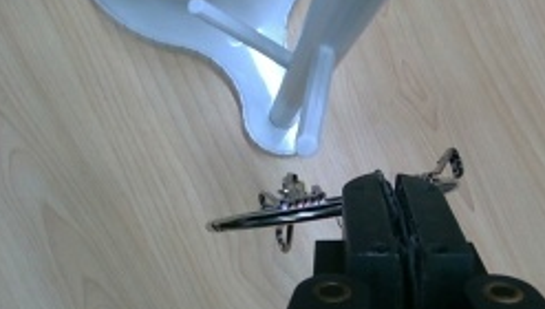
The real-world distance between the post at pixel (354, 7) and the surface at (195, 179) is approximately 240 millimetres.
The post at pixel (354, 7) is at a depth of 130 millimetres.
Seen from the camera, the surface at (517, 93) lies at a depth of 380 millimetres.
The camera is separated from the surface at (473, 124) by 374 millimetres.
